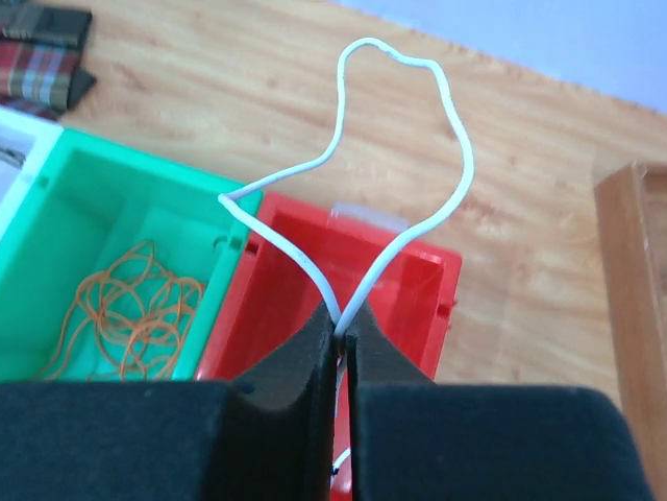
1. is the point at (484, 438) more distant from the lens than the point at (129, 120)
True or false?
False.
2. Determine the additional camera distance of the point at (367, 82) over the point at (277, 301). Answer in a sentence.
It's 55 mm deeper.
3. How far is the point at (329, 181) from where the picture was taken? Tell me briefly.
Looks like 348 mm.
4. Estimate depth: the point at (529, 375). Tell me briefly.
Somewhere near 314 mm.
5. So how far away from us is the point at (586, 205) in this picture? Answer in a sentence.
The point at (586, 205) sits about 350 mm away.
